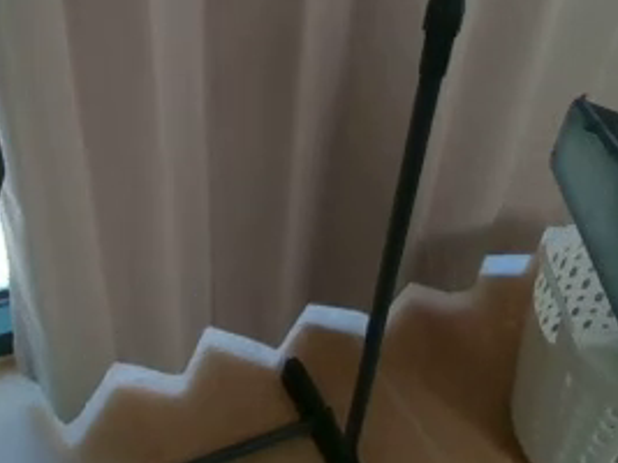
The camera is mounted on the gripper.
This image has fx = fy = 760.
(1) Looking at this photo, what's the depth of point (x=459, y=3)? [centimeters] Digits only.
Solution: 69.4
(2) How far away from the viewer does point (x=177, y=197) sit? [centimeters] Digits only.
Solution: 104.7
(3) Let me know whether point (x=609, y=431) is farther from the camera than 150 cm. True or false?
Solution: false
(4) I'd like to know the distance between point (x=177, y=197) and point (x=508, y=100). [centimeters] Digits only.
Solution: 55.3
